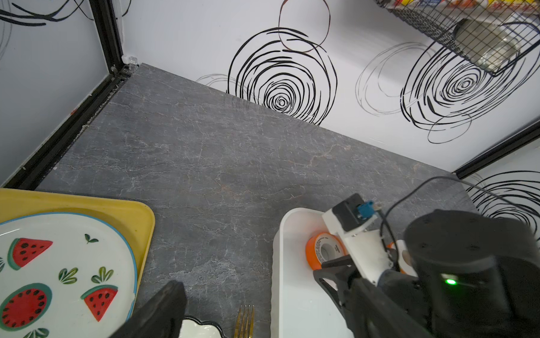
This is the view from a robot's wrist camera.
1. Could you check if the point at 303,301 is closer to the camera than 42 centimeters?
Yes.
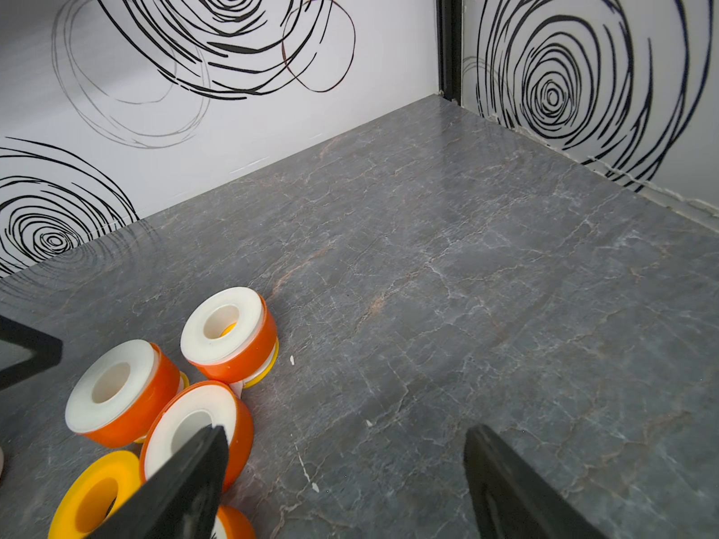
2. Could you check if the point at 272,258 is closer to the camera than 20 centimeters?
No.
